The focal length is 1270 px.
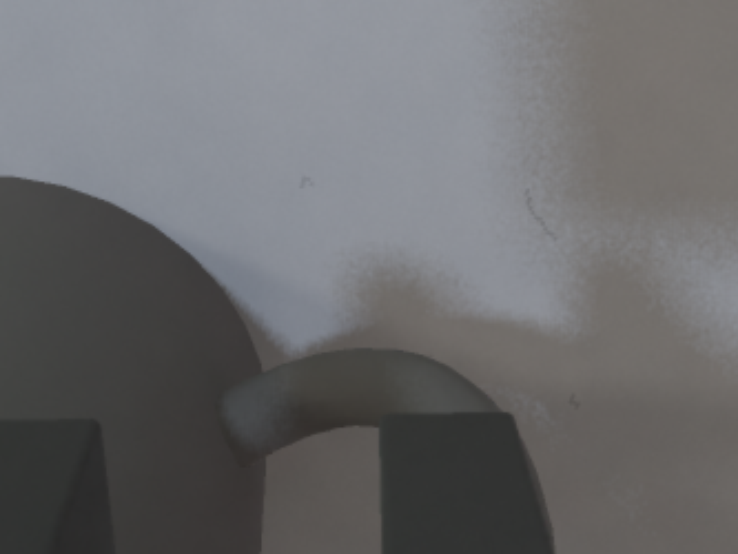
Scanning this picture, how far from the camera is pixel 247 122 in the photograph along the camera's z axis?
0.177 metres

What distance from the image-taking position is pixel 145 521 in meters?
0.132

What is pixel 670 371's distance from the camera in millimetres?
198

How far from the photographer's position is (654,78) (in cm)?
17.7
